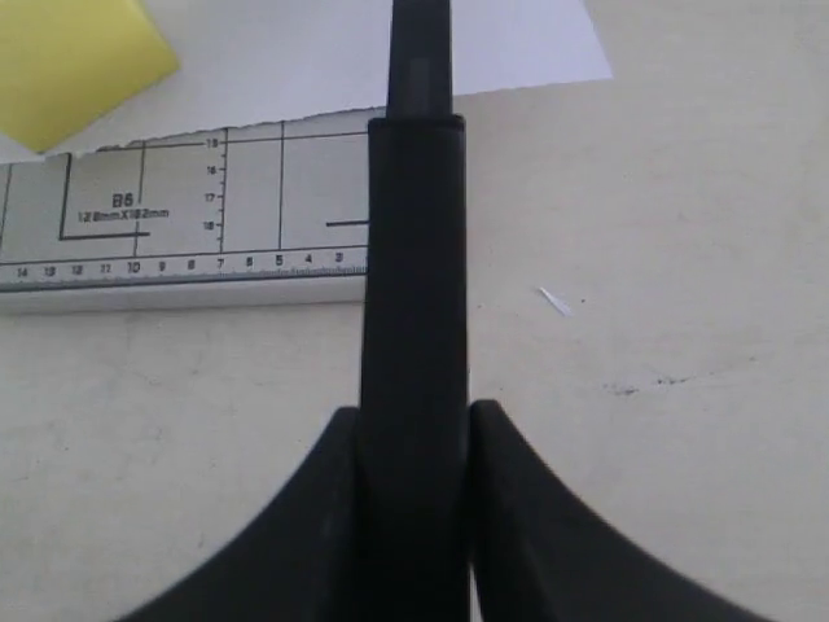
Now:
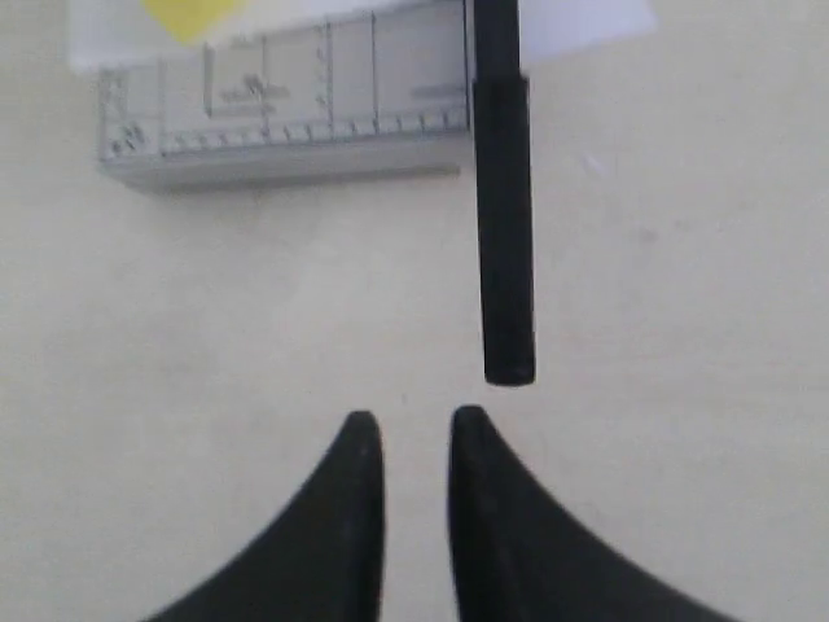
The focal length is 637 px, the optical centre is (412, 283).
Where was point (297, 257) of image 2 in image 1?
[184, 408]
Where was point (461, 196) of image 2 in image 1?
hidden
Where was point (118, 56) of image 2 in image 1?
out of view
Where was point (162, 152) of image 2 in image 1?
out of view
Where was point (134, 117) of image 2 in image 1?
out of view
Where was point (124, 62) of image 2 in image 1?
out of view
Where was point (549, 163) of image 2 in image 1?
[502, 300]
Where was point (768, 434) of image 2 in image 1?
out of view
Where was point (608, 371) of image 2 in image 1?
hidden
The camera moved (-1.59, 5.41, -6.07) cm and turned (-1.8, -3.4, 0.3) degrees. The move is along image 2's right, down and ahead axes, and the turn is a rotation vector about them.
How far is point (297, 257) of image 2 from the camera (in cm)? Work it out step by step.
Same point in image 1: (184, 408)
Lens distortion: small
With the camera's turn undone = (184, 408) rotated by (1.8, 3.4, -0.3) degrees = (228, 386)
Shift in y = 386 − 257 = 129 px
Pixels from centre = 386 − 283 = 103 px
Depth = (focal length × move down − pixels from centre × move ahead) ÷ shift = (637 × 5.41 − 103 × (-6.07)) ÷ 129 = (3446.17 − (-625.21)) ÷ 129 = 4071.38 ÷ 129 = 31.6 cm
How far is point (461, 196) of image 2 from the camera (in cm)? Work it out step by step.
Same point in image 1: hidden, so can't triangulate
Depth ≈ 30.2 cm
